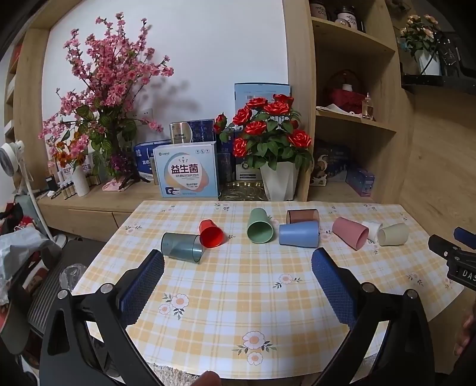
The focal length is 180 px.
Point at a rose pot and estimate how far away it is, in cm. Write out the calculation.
Pixel: (279, 181)
Endpoints: (263, 183), (297, 180)
Apparent span = √((297 − 263)² + (183 − 180)²) = 34 px
Real span ≈ 13.4 cm
Distance = focal length × real span / apparent span = 180 × 13.4 / 34 = 70.9 cm
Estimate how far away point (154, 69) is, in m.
0.635
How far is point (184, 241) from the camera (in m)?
0.411
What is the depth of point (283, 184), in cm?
68.6
